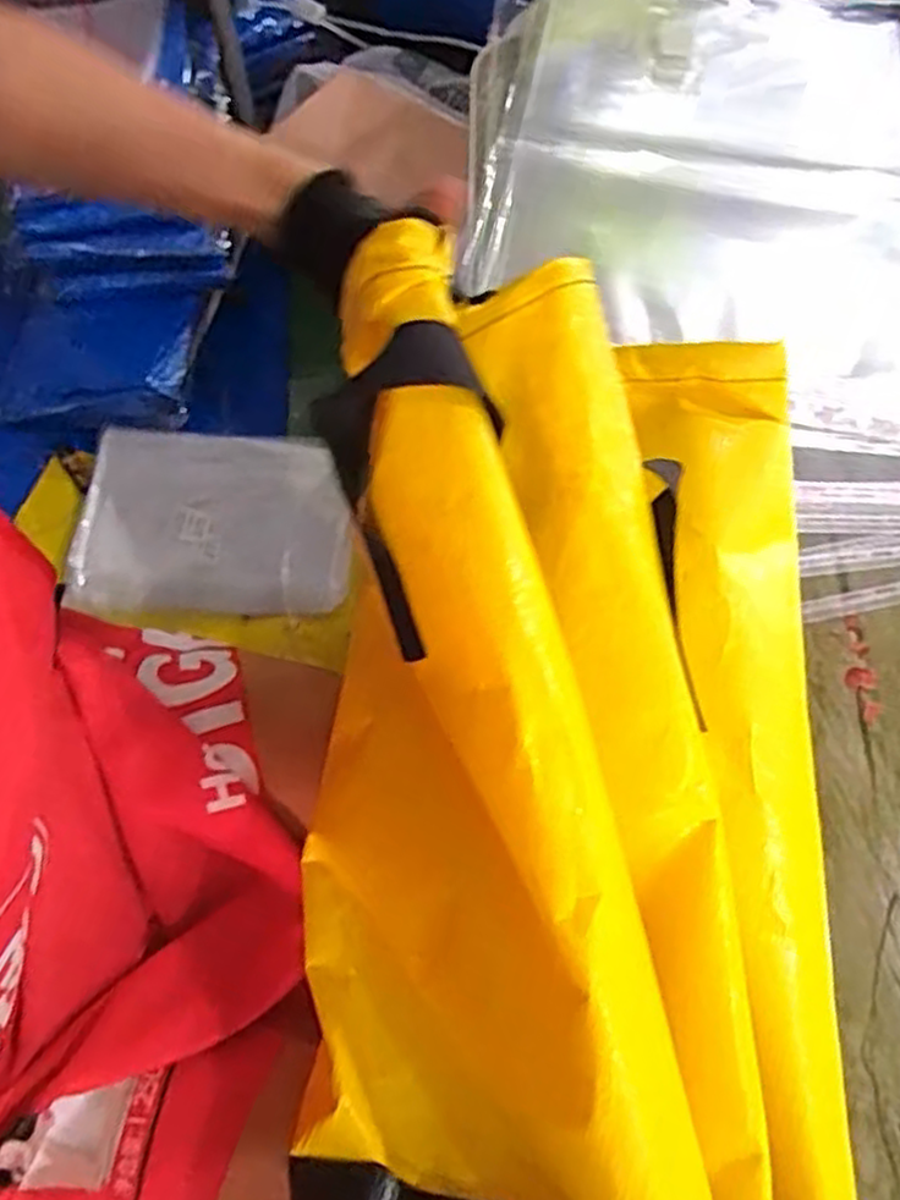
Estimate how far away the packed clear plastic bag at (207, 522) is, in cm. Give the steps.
Edges: (75, 528), (351, 528)
Actual size ≈ 33.9 cm
Apparent size = 351 - 75 = 276 px
Focal length ≈ 840 px
Distance = focal length · actual size / apparent size = 840 · 33.9 / 276 = 103.2 cm
